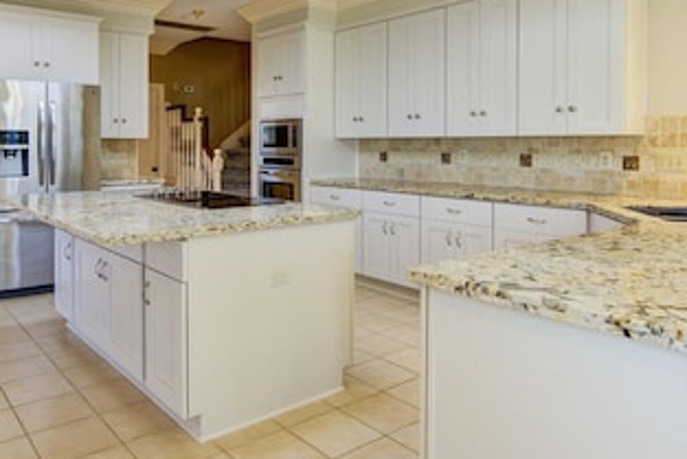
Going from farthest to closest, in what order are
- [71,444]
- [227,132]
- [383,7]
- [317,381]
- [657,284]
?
[227,132]
[383,7]
[317,381]
[71,444]
[657,284]

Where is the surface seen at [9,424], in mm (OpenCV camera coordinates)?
(-1462, 837, 2460)

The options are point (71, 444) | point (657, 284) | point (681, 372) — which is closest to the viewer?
point (681, 372)

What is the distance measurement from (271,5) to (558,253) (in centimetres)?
431

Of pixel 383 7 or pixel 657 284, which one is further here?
pixel 383 7

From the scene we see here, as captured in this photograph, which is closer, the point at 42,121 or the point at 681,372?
the point at 681,372

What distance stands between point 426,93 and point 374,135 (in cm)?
65

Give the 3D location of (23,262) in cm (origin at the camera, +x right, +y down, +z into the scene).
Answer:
(-248, 25, 417)

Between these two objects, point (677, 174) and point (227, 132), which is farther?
point (227, 132)

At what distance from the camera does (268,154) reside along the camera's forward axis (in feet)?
18.1

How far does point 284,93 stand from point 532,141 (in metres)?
2.25

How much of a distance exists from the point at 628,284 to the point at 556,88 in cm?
272

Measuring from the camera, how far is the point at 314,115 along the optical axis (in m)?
5.21

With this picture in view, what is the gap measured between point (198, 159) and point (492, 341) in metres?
2.72

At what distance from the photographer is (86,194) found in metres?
3.28

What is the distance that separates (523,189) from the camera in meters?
4.41

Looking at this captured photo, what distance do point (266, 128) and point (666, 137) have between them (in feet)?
10.7

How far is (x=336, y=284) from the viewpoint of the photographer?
113 inches

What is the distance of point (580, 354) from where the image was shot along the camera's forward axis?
1.35 metres

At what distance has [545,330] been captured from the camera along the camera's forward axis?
1.40 metres

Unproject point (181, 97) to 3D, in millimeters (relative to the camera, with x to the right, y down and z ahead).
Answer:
(-2502, -2023, 8252)

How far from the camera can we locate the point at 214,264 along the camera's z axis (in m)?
2.38

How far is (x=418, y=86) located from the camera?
462 cm
